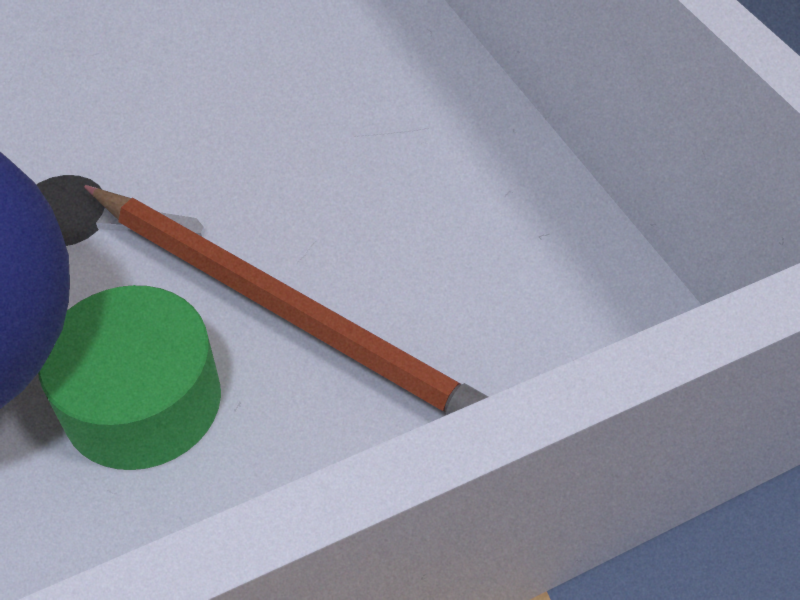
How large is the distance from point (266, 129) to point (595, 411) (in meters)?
0.176

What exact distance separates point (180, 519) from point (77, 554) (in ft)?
0.077

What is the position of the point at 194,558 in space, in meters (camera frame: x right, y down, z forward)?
(-0.031, 0.039, 0.149)

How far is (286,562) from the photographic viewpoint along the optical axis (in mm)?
149

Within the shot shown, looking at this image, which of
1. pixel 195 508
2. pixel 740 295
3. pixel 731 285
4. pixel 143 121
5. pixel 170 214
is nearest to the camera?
pixel 740 295

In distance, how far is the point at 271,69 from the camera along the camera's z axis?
325 millimetres

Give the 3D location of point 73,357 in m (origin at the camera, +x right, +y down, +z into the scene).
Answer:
(-0.075, 0.013, 0.230)

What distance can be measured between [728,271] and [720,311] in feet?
0.260

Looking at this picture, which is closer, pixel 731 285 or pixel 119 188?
pixel 731 285

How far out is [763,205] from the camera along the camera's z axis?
9.04 inches

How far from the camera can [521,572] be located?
20.4cm

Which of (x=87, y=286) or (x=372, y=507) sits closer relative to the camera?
(x=372, y=507)

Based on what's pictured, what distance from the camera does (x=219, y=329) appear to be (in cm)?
26.2

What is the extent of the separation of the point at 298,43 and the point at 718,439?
20.1 centimetres

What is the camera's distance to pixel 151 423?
223mm

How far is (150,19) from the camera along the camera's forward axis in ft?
1.117

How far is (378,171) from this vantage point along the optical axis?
0.976 ft
